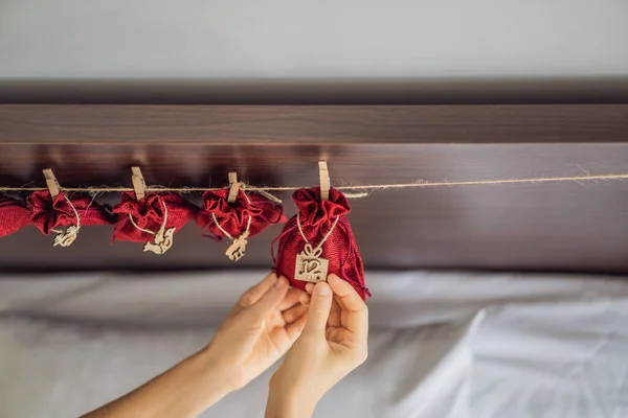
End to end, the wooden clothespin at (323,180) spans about 4.1cm.
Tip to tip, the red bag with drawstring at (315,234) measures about 13.8cm.
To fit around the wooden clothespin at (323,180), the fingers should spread 1.1cm.
